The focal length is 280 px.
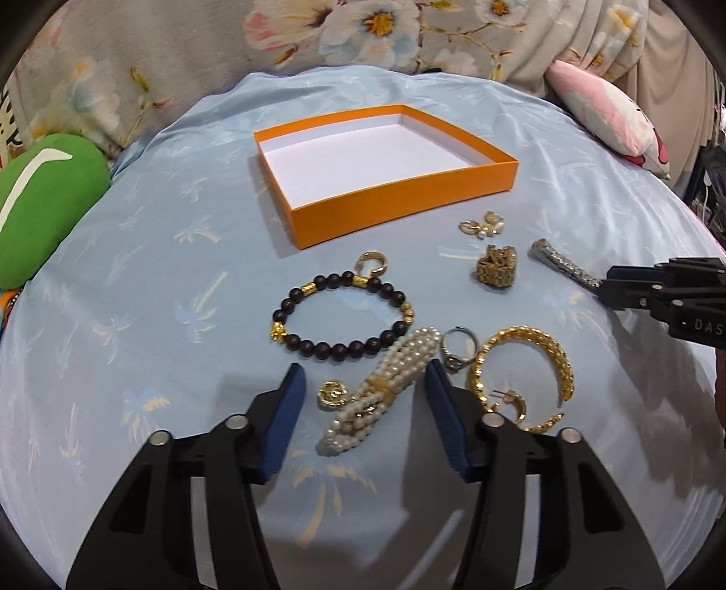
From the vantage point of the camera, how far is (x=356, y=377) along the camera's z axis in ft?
0.412

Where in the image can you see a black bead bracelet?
(340, 313)

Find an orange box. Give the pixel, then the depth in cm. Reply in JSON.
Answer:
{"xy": [399, 200], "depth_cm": 18.2}

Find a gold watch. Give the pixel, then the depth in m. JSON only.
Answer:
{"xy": [497, 266], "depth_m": 0.148}

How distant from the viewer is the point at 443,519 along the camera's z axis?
0.270ft

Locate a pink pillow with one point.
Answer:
[608, 118]

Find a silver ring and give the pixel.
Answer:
(458, 347)

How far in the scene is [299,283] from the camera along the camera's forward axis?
0.162 metres

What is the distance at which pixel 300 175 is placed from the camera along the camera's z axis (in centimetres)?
24.7

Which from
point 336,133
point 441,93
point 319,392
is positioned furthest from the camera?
point 441,93

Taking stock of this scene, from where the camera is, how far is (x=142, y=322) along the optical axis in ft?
0.479

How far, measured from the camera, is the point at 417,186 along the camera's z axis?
179mm

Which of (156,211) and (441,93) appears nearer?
(156,211)

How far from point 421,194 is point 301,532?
0.686 ft

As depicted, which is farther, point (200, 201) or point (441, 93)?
point (441, 93)

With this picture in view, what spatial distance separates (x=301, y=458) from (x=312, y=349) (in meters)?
0.052

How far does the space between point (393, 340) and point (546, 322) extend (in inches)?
3.69

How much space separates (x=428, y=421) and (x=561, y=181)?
313 millimetres

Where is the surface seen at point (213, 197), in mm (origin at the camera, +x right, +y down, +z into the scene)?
(-150, -98, 239)

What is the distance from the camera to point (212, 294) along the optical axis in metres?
0.159

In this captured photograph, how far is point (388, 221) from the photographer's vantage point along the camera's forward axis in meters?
0.195

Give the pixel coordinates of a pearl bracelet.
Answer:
(381,390)

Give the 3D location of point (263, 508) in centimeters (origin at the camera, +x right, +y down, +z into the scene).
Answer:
(-4.2, 9.0, 8.6)
